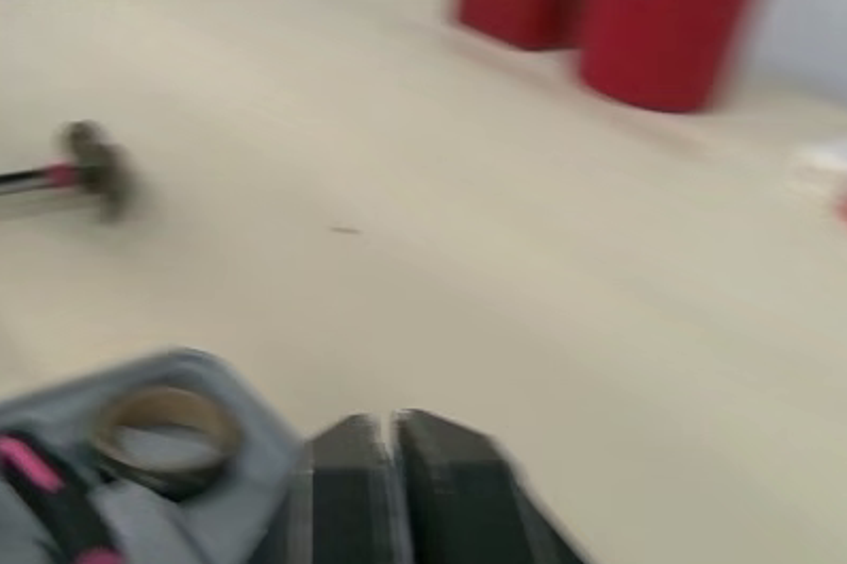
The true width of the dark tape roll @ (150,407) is 4.0 cm.
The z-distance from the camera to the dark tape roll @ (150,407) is 23.6 cm.
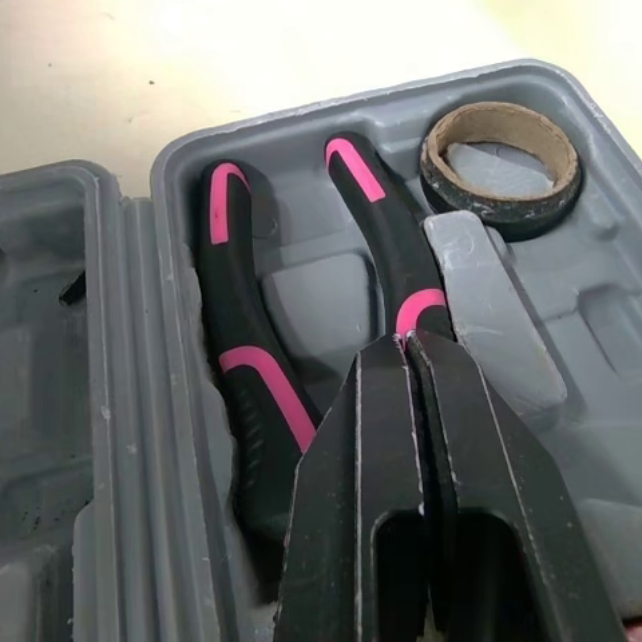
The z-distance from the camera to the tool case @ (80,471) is 10.9 cm.
